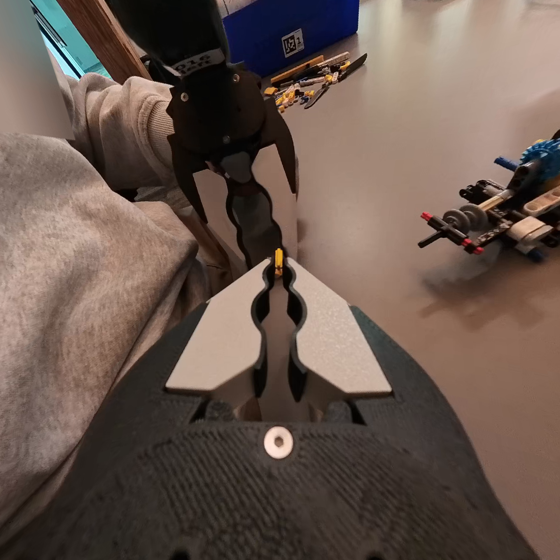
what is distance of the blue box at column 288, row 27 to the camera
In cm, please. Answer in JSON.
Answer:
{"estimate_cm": 43.3}
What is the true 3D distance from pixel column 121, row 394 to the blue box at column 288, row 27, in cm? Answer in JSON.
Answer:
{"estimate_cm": 62.2}
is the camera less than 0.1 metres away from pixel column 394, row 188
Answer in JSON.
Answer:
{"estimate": false}
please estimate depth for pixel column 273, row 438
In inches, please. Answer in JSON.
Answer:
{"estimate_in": 2.0}
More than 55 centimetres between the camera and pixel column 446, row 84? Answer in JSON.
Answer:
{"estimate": false}
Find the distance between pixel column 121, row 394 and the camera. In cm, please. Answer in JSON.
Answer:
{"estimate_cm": 6.2}
